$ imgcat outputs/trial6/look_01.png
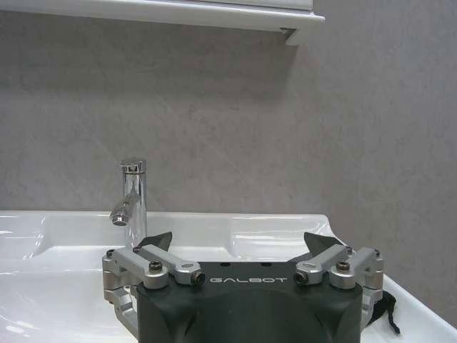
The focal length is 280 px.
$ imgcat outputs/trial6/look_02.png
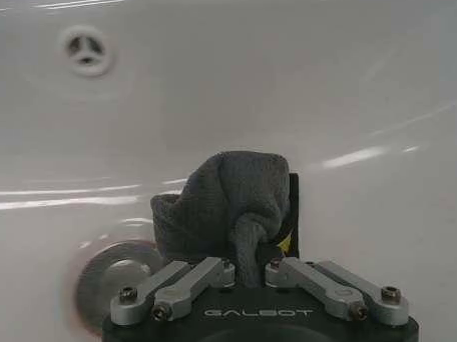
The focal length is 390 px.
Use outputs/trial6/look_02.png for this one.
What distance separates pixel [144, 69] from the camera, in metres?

0.234

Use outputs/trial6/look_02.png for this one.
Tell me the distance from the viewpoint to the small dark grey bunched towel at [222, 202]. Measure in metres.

0.187

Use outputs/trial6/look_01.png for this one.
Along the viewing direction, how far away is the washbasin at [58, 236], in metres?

0.559

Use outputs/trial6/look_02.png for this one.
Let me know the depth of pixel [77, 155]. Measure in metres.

0.265

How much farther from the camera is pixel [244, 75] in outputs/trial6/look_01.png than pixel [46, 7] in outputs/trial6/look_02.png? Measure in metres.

0.358

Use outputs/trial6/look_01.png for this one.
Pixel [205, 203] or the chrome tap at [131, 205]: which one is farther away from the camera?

pixel [205, 203]

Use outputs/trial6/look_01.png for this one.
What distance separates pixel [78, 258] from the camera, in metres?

0.526

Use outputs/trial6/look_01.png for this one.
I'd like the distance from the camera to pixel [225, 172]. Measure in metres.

0.601

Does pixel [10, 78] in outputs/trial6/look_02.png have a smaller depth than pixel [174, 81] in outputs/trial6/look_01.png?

yes

